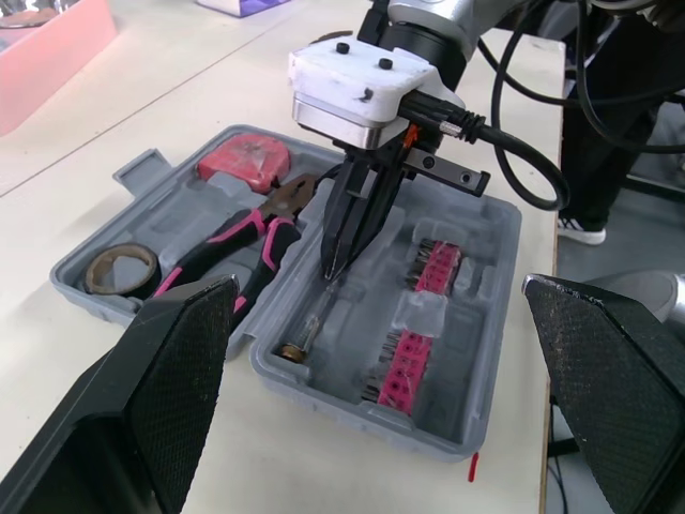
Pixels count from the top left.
- the tape roll located at column 101, row 265 width (millimeters): 43
- the tape roll located at column 101, row 265–the tool case located at column 177, row 208 distance (millimeters): 65
- the tool case z-depth (millimeters): 297
- nearer the camera, the tape roll located at column 101, row 265 or the pliers: tape roll
